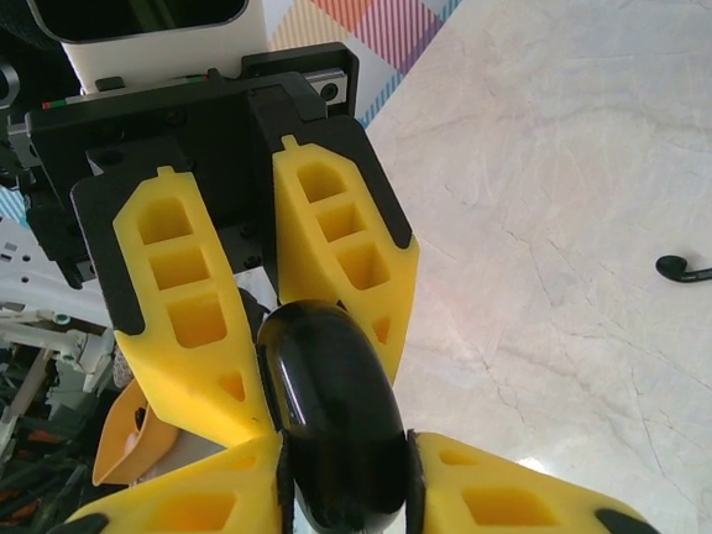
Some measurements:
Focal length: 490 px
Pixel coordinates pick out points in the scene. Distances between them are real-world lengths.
The spot at pixel (246, 66) to the spot at pixel (118, 455), how far? A rough figure will do. Answer in a sentence.
The straight-line distance between the spot at pixel (246, 66) and the spot at pixel (118, 455) is 954 mm.

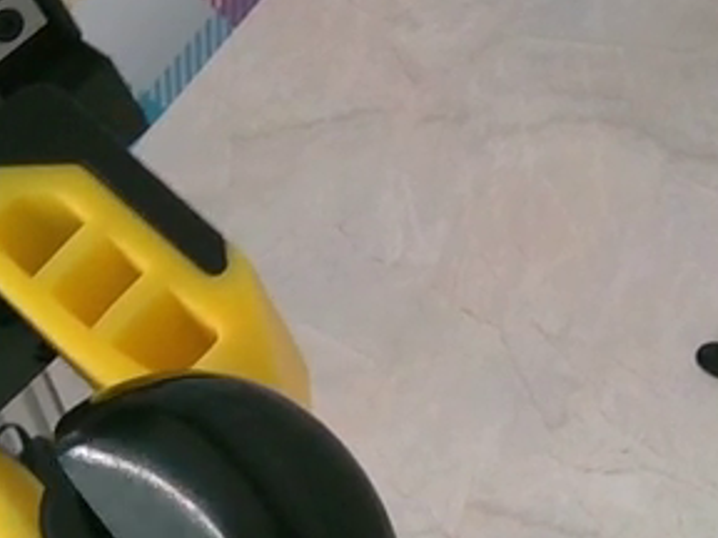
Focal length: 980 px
The spot at pixel (504, 377) to the spot at pixel (245, 175), how far? A rough figure will do. Answer in a sentence.
The straight-line distance between the spot at pixel (504, 377) and the spot at pixel (245, 175) is 259 mm.

